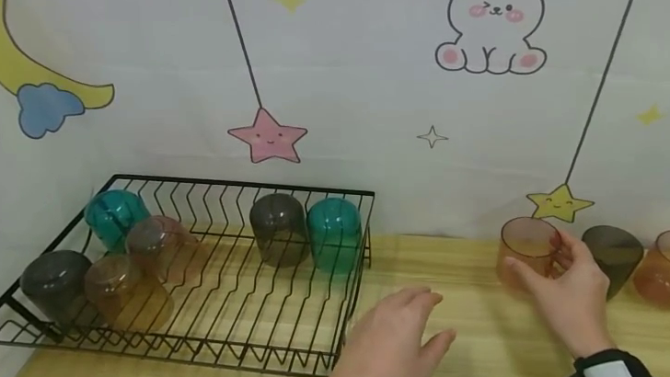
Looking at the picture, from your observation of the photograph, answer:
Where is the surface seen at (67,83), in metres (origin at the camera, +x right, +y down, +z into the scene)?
(-0.345, -0.153, 0.616)

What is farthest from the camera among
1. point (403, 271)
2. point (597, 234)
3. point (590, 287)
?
point (403, 271)

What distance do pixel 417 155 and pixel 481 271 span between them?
0.705ft

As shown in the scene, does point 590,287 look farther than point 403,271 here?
No

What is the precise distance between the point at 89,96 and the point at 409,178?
444 mm

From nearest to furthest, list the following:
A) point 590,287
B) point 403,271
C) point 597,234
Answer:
1. point 590,287
2. point 597,234
3. point 403,271

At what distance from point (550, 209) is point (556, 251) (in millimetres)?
95

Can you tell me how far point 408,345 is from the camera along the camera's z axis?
395mm

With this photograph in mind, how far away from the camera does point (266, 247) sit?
2.141ft

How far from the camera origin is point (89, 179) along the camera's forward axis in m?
0.69

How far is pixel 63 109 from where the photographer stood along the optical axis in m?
0.65

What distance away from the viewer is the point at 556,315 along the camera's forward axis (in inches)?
18.19

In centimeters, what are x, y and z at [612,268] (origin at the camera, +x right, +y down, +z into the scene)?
(36.6, 11.8, 56.7)

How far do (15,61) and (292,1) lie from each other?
0.36 m

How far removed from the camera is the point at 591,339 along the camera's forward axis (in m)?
0.44

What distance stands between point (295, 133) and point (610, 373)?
0.46 m

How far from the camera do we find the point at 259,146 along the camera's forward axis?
626 millimetres

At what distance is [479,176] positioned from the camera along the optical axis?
61.1 centimetres

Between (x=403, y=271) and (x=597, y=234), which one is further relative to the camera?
(x=403, y=271)

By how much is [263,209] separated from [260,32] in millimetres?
265

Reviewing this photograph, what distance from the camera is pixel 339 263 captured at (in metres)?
0.62

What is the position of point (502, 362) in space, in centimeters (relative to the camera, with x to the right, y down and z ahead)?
(20.7, 23.8, 54.6)
